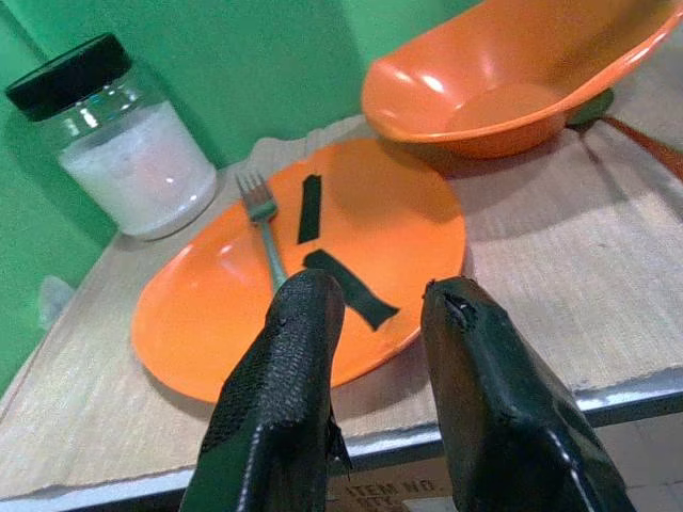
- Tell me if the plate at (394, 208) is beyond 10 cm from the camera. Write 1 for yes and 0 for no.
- 1
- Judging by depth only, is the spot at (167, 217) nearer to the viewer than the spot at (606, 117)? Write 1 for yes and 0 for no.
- 0
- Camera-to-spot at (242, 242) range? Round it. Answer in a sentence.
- Seen from the camera, the spot at (242, 242) lies at a depth of 33 cm.
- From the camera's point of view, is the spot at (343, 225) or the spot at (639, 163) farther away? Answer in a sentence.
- Of the spot at (639, 163) and the spot at (343, 225), the more remote from the camera is the spot at (343, 225).
